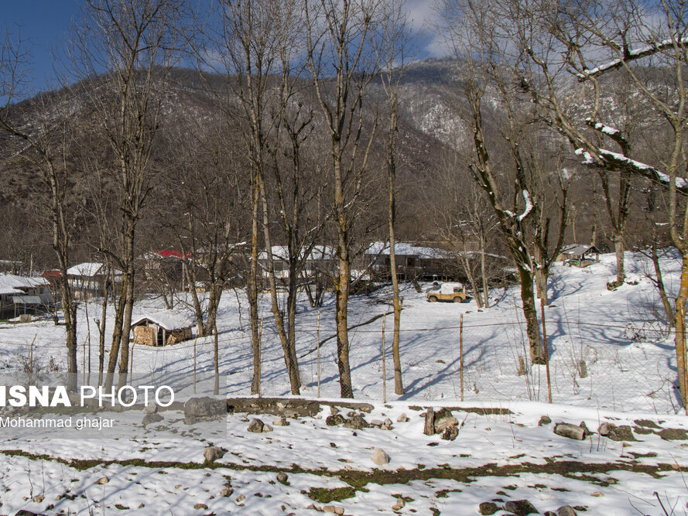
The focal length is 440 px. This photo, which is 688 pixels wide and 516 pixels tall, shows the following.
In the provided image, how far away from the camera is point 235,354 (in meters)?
20.0

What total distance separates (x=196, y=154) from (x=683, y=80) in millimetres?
16860

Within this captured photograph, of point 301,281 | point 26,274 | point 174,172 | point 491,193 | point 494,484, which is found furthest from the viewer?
point 26,274

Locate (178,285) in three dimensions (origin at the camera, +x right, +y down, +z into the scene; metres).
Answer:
(-14.38, 2.35, 38.42)

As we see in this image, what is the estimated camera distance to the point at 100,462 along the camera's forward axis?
5.20 metres

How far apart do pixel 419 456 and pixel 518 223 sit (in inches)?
345

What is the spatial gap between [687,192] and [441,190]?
22161 millimetres

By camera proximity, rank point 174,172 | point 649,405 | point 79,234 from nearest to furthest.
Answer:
point 649,405, point 174,172, point 79,234

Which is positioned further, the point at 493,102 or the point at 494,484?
the point at 493,102

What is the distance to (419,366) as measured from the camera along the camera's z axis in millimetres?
16237

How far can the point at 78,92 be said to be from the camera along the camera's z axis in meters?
10.8

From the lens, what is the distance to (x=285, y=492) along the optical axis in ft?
15.0

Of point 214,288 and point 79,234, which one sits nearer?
point 214,288

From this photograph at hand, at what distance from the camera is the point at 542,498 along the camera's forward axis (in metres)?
4.26

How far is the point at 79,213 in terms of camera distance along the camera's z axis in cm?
1737

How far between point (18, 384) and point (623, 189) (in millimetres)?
20952

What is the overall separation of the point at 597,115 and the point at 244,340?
18.2 metres

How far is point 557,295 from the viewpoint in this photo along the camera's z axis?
26824 mm

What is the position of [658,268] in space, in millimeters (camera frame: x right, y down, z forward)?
(11155, 357, 15729)

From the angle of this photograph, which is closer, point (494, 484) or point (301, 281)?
point (494, 484)

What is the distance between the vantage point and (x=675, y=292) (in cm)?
1990

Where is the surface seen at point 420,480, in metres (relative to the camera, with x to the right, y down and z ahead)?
(0.84, 2.44, 4.86)

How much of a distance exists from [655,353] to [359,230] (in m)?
16.0
